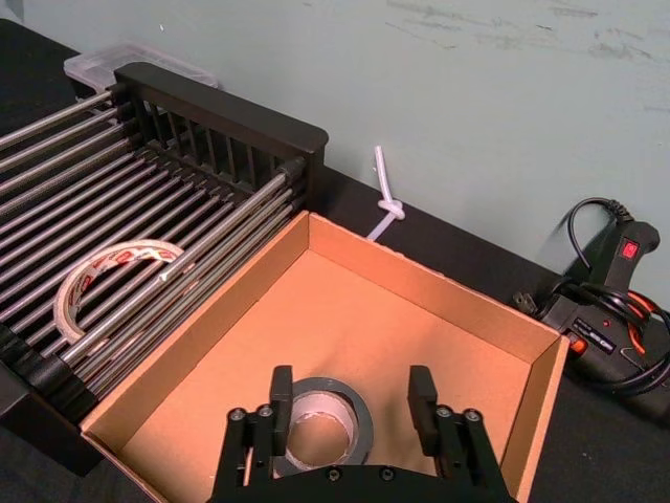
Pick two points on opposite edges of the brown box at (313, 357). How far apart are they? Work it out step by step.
Real span ≈ 23.8 cm
Edges: (149, 357), (563, 357)
Span in pixels = 563 - 149 = 414 px
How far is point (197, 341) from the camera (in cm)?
25.4
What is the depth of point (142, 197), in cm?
36.8
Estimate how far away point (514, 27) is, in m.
0.259
